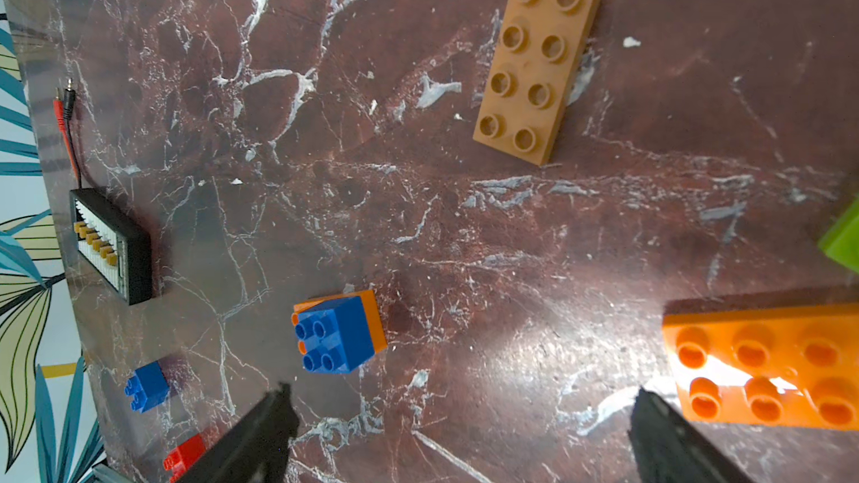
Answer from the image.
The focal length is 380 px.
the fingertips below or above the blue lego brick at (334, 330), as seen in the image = below
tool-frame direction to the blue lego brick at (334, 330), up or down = down
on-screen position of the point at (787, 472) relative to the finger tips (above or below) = below
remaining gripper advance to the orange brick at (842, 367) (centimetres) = 1.6
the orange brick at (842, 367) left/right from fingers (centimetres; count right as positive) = +11.1
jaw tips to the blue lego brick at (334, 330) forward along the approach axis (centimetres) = 8.2
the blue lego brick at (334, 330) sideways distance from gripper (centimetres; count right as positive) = -6.5
